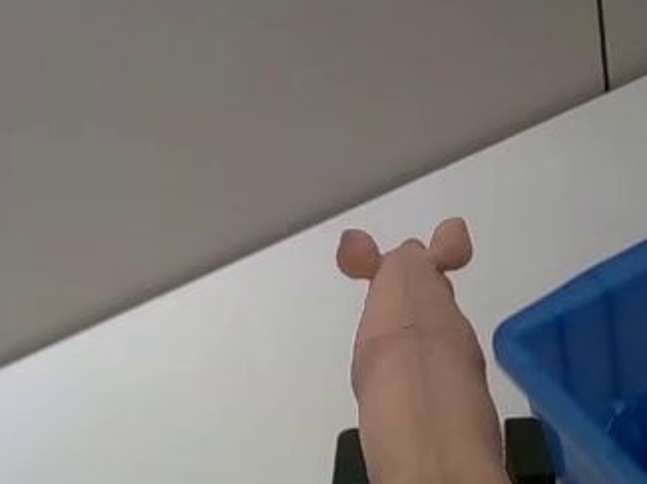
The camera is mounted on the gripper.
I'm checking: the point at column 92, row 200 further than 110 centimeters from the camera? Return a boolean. false
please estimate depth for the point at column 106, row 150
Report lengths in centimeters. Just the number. 45.0
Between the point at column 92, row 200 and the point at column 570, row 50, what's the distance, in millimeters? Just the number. 331
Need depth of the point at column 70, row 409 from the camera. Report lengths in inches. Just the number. 17.0
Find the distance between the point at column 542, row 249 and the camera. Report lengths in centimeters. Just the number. 43.4
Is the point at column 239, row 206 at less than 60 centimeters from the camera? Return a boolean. true
